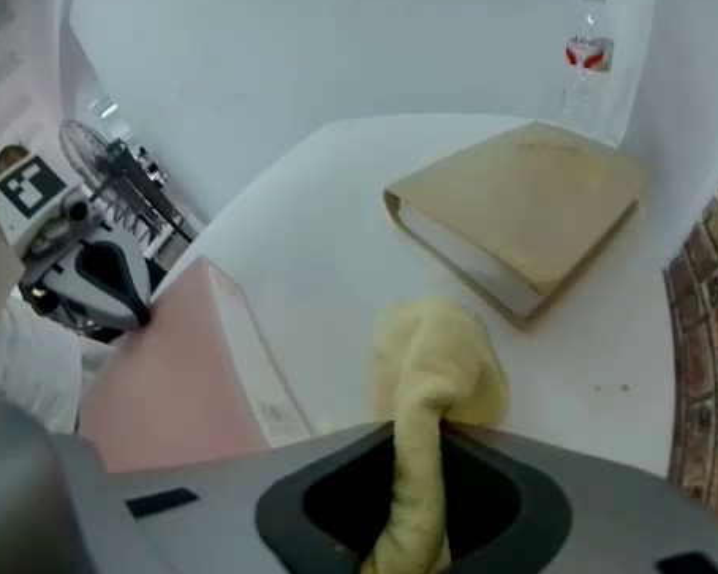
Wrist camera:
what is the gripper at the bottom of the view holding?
a yellow cloth

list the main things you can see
two books, cloth, bottle, fan, grippers, brick-patterned surface

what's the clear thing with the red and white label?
a plastic bottle

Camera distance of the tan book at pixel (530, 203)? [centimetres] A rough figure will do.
13 centimeters

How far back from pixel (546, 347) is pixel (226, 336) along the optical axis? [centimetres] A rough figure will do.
4 centimeters

